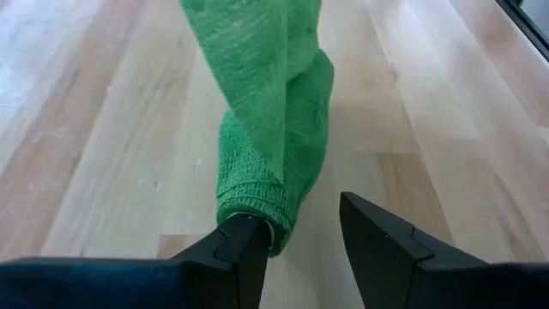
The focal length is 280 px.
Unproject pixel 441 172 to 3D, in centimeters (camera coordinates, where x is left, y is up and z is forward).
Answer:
(-10.4, -1.0, 17.4)

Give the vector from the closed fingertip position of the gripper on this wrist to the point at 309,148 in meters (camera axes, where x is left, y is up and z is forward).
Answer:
(-0.003, 0.022, 0.001)

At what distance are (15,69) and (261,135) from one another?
0.558 ft

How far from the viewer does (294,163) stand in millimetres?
104

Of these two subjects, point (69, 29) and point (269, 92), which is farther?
point (69, 29)

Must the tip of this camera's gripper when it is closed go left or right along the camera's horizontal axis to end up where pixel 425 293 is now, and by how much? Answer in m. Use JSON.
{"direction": "right", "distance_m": 0.019}

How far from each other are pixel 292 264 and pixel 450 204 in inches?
4.07

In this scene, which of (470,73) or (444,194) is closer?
(444,194)

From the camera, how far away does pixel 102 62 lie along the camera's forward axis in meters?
0.17

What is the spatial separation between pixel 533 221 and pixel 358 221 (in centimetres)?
15.3

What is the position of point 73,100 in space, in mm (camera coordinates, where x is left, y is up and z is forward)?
(116, 32, 157)

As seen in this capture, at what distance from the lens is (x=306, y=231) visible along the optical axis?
5.53 inches

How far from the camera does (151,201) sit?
0.14 metres

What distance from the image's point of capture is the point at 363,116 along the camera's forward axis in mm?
188

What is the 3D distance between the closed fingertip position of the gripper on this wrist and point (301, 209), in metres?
0.04

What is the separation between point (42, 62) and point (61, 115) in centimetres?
4.5

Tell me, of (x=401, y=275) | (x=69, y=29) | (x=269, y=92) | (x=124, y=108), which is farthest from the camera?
(x=69, y=29)

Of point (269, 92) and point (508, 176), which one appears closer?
point (269, 92)

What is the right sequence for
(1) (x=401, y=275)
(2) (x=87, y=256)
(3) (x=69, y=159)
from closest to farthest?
(1) (x=401, y=275)
(2) (x=87, y=256)
(3) (x=69, y=159)

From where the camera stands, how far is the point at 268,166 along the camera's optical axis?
96mm

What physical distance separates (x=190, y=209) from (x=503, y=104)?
221 millimetres

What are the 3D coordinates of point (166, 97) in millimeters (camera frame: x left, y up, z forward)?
(67, 36, 169)

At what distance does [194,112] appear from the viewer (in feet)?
0.55

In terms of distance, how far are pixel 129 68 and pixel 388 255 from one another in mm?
181

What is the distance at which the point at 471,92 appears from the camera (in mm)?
199

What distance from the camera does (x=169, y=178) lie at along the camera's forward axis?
14.4 cm

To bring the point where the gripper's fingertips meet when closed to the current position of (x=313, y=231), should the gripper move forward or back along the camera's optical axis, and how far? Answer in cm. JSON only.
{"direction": "forward", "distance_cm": 3.2}
